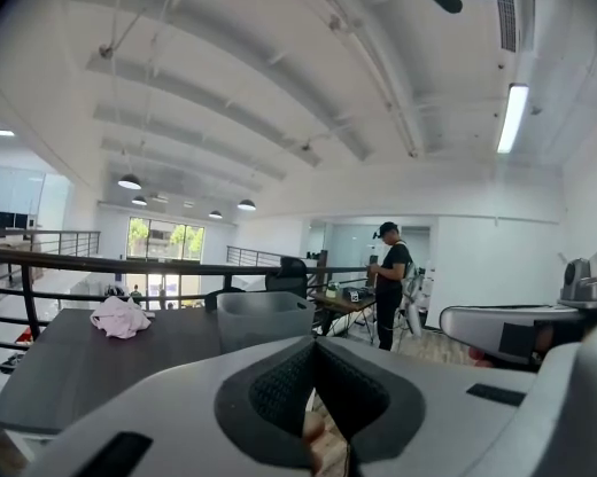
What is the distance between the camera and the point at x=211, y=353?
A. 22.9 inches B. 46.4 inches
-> A.
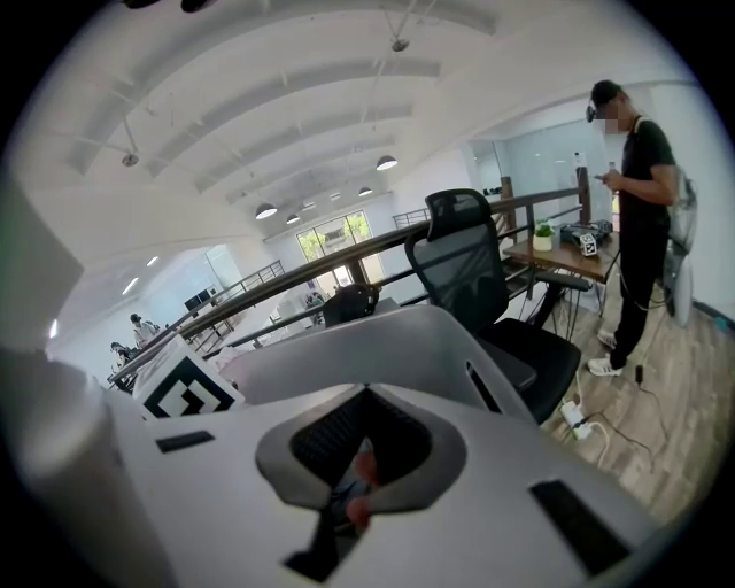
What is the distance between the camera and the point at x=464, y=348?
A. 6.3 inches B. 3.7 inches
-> A.
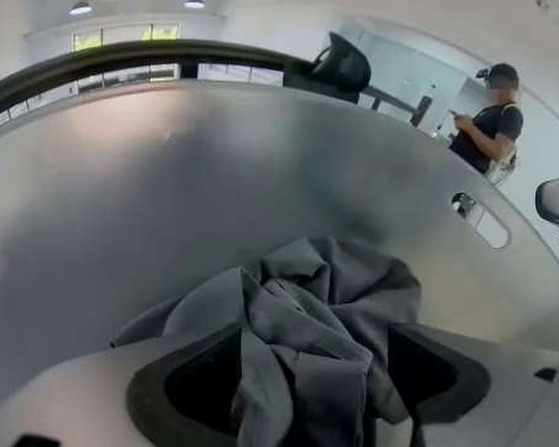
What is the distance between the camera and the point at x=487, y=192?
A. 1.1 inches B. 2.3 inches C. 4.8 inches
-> C.
